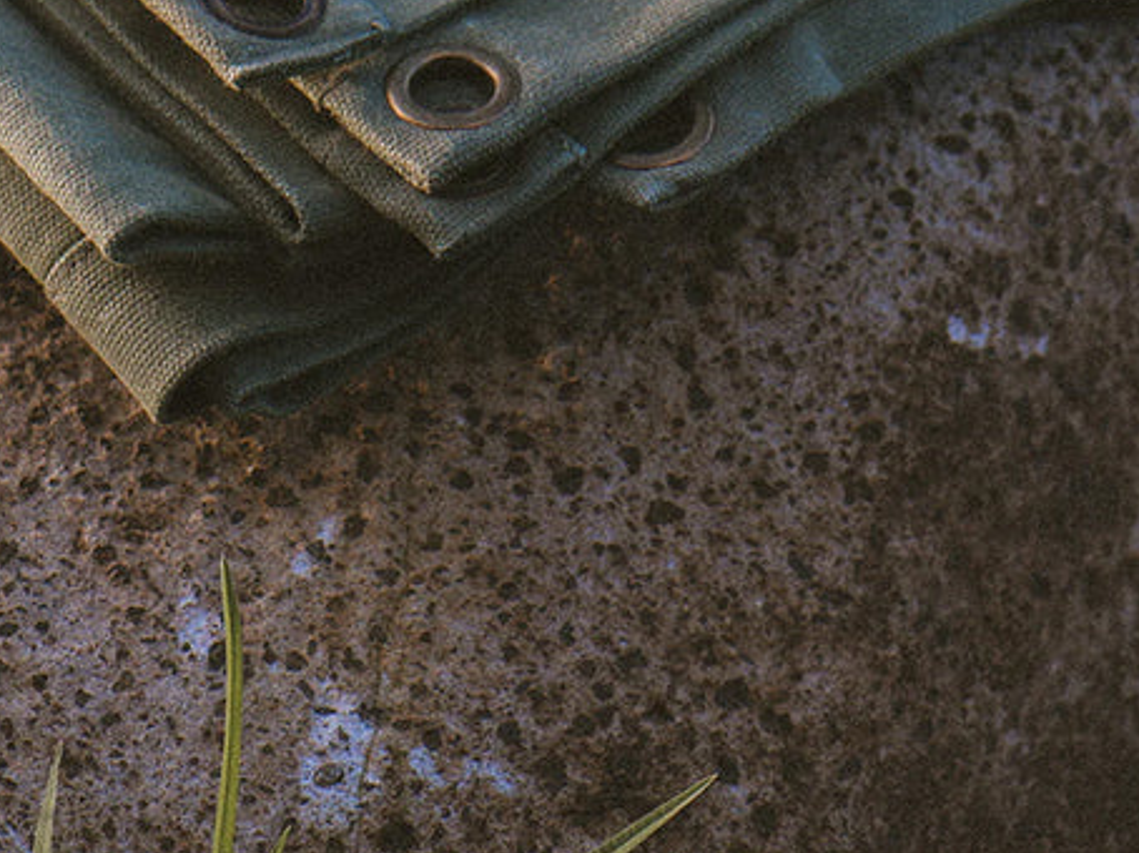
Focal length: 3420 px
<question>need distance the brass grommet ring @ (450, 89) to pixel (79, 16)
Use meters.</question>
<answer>0.068 m</answer>
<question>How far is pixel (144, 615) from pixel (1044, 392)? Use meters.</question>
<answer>0.182 m</answer>
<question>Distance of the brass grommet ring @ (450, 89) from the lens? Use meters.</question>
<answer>0.586 m</answer>
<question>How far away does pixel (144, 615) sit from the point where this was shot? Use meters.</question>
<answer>0.591 m</answer>
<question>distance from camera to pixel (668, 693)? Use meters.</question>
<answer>0.602 m</answer>
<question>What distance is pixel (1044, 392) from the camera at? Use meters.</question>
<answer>0.654 m</answer>
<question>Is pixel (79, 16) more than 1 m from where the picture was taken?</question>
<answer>no</answer>
